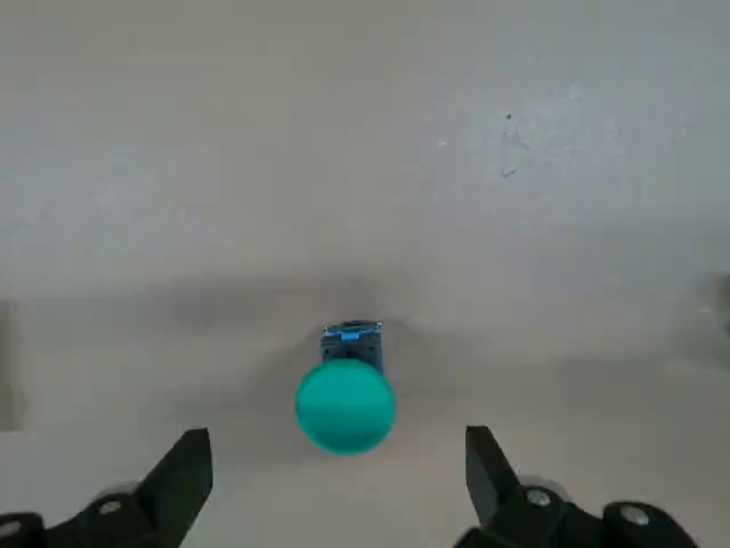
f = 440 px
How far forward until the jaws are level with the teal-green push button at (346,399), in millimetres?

approximately 12 mm

